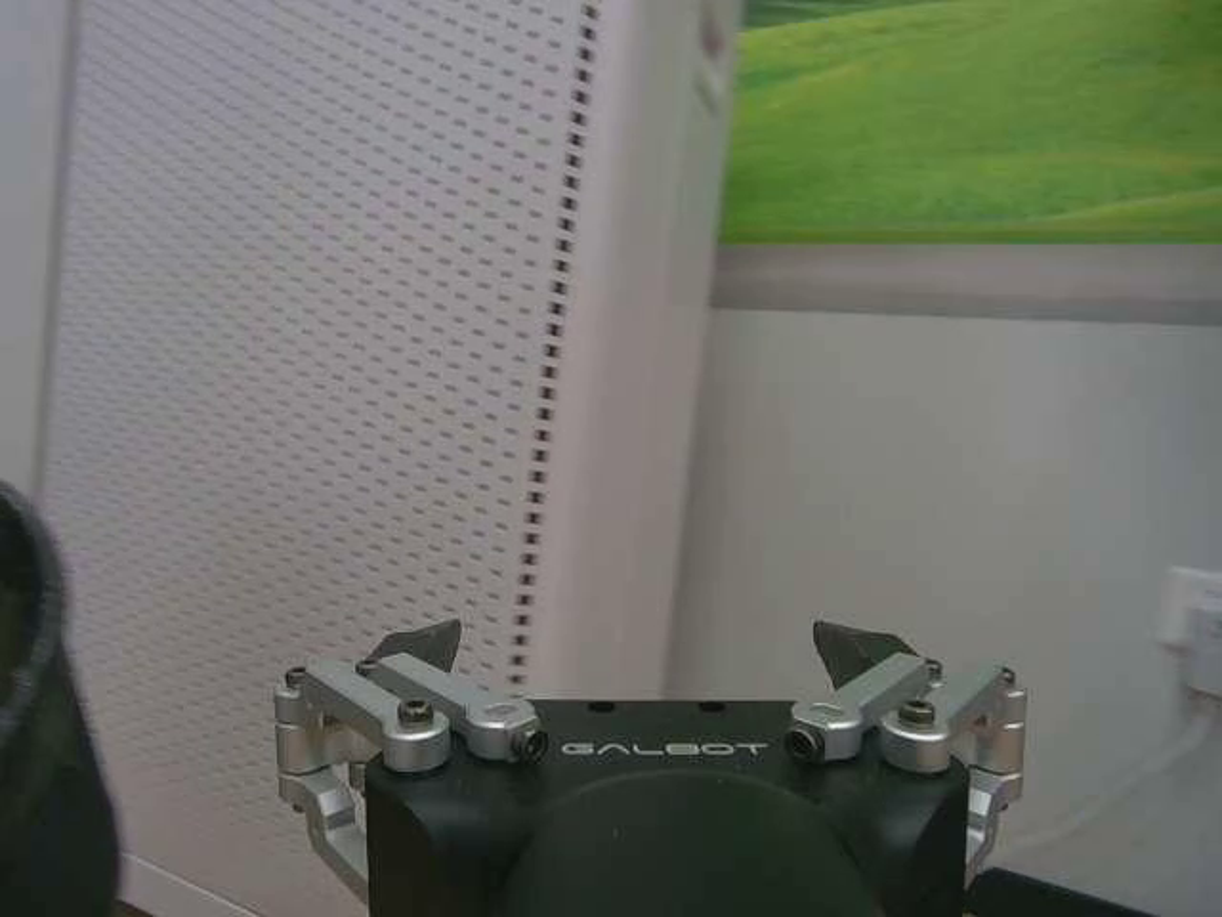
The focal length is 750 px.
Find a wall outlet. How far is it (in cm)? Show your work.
Pixel: (1190, 591)
Endpoints: (1187, 646), (1195, 570)
Size in pixels = sqrt((1195 - 1187)**2 + (646 - 570)**2) = 76 px
True size ~ 8.1 cm
Depth = focal length * true size / size in pixels = 750 * 8.1 / 76 = 79.9 cm
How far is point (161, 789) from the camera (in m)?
0.649
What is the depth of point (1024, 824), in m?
0.850
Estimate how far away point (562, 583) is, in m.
0.511
